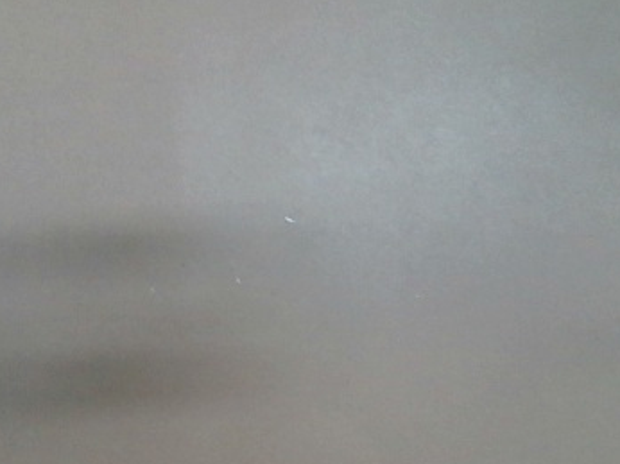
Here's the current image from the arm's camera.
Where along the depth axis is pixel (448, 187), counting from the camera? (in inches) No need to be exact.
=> 19 in
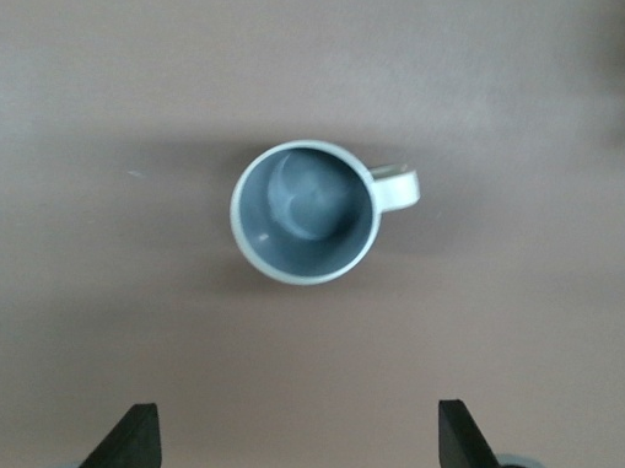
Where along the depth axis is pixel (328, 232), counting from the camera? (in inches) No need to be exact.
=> 14 in
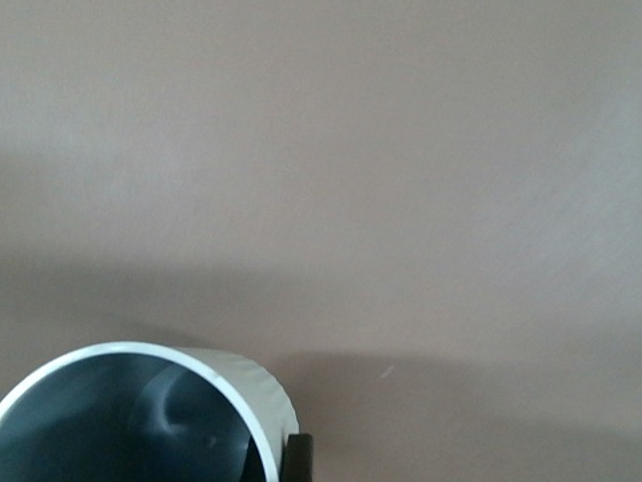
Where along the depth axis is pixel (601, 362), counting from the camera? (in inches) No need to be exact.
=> 10 in
